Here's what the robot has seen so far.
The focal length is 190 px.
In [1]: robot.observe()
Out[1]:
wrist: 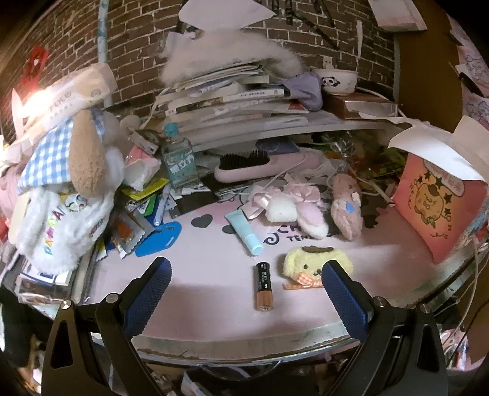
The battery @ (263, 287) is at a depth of 15.9 cm.
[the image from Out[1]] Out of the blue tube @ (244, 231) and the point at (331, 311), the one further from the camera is the blue tube @ (244, 231).
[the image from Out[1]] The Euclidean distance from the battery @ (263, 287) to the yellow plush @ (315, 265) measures 5.2 cm.
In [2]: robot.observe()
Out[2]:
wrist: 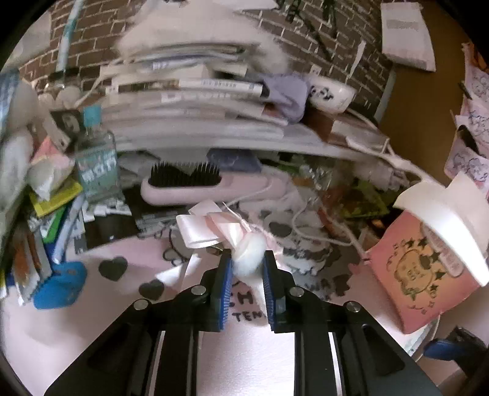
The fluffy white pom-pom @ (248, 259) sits 11.1 cm from the camera.
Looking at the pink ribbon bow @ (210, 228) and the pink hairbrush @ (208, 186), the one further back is the pink hairbrush.
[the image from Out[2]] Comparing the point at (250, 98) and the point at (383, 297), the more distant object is the point at (250, 98).
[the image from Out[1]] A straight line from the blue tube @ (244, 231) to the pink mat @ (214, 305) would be 8.9 cm long.
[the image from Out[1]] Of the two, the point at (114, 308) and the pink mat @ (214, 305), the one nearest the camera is the point at (114, 308).
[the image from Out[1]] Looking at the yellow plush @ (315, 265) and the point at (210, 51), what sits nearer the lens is the yellow plush @ (315, 265).
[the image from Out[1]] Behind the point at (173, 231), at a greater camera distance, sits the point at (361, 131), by 14.4 cm.
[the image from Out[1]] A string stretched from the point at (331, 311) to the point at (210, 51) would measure 54.1 cm.
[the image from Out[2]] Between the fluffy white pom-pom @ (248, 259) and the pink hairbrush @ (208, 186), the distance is 12.6 cm.
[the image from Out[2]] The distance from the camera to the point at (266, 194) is 25.0 cm.
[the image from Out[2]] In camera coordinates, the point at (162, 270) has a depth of 15.0 cm.
